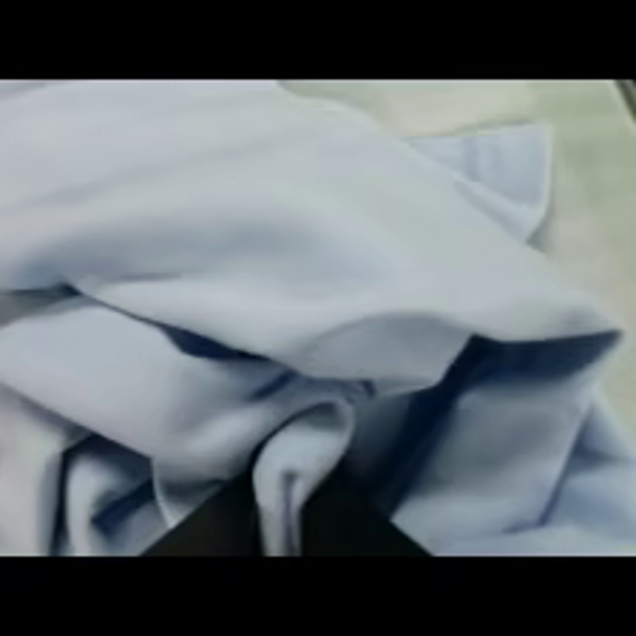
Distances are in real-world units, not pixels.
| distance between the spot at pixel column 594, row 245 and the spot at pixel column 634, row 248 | 1.1 centimetres. |
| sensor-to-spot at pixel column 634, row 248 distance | 19.5 centimetres. |
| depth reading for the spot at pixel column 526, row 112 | 20.6 centimetres. |
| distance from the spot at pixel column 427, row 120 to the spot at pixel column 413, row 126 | 0.5 centimetres. |
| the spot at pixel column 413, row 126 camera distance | 21.4 centimetres. |
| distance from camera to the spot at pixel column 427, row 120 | 21.3 centimetres. |
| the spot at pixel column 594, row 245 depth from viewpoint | 19.7 centimetres. |
